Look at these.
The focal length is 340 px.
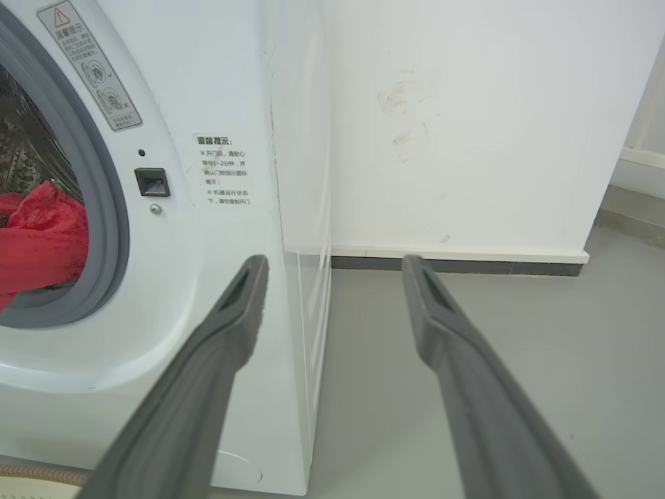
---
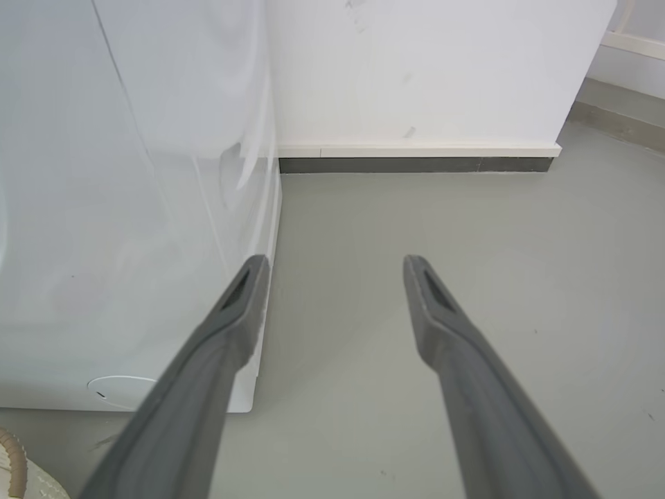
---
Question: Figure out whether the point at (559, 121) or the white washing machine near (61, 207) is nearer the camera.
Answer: the white washing machine near (61, 207)

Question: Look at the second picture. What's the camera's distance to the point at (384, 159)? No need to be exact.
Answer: around 34 inches

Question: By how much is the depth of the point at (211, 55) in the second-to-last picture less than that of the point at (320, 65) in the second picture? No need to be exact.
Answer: 20 inches

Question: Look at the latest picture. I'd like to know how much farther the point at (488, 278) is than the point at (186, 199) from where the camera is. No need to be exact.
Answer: around 16 inches

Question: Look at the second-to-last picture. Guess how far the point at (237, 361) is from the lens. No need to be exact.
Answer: around 3 inches

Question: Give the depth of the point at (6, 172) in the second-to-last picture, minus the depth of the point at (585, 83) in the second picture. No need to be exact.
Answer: -24 inches

